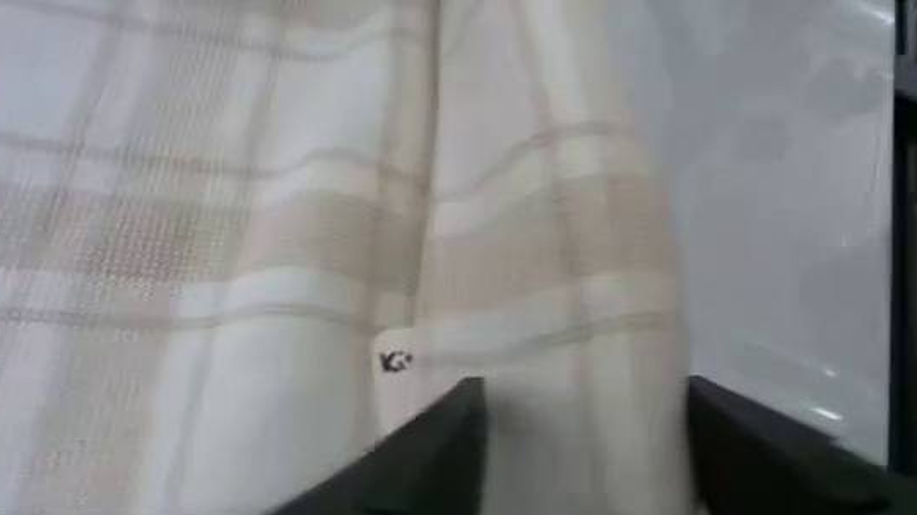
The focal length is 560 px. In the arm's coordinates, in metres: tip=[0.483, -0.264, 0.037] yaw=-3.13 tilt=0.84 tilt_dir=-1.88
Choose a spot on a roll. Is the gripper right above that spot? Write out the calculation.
Roll: pixel (568, 343)
Going straight down, the gripper lands at: (581, 410)
Gap right in the image ≈ -0.005 m
Gap up in the image ≈ 0.011 m
Image right, in the arm's axes = (cos(yaw), sin(yaw)) = (cos(-3.13), sin(-3.13)) = (-1.000, -0.012)
Image up, in the arm's axes = (-sin(yaw), cos(yaw)) = (0.012, -1.000)
Move = gap right * image right + gap up * image up = -0.005 * (-1.000, -0.012) + 0.011 * (0.012, -1.000) = (0.005, -0.011) m
Goal = tip + move = (0.483, -0.264) + (0.005, -0.011) = (0.488, -0.275) m
Length of the move = sqrt(0.005^2 + (-0.011)^2) = 0.012 m
Lined up (within 0.02 m)? 0.012 < 0.02, so yes
